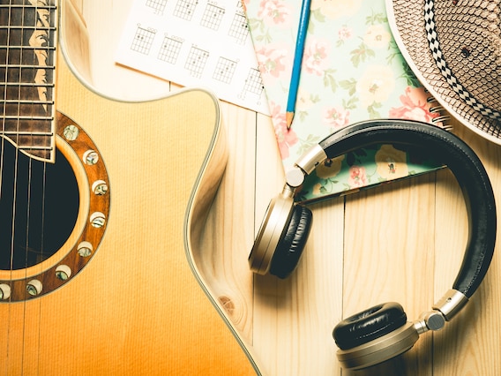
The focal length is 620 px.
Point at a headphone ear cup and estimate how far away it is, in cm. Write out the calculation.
Location: (369, 325)
Opposite edges: (333, 339), (403, 311)
Size in the image = sqrt((403 - 333)^2 + (339 - 311)^2) = 75 px
Actual size ≈ 5.4 cm
Distance from the camera = focal length * actual size / size in the image = 620 * 5.4 / 75 = 44.6 cm
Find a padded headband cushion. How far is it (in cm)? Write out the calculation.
Location: (459, 169)
Opposite edges: (379, 121), (494, 246)
Size in the image = sqrt((494 - 379)^2 + (246 - 121)^2) = 170 px
Actual size ≈ 12.5 cm
Distance from the camera = focal length * actual size / size in the image = 620 * 12.5 / 170 = 45.6 cm
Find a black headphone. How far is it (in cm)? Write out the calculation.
Location: (386, 317)
Opposite edges: (337, 356), (450, 133)
Size in the image = sqrt((450 - 337)^2 + (356 - 133)^2) = 250 px
Actual size ≈ 18.2 cm
Distance from the camera = focal length * actual size / size in the image = 620 * 18.2 / 250 = 45.1 cm
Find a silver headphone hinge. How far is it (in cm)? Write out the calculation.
Location: (451, 304)
Opposite edges: (440, 311), (465, 295)
Size in the image = sqrt((465 - 440)^2 + (311 - 295)^2) = 30 px
Actual size ≈ 2.2 cm
Distance from the camera = focal length * actual size / size in the image = 620 * 2.2 / 30 = 45.5 cm
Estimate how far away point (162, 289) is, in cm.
42.7
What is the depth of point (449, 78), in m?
0.476
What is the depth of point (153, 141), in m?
0.434
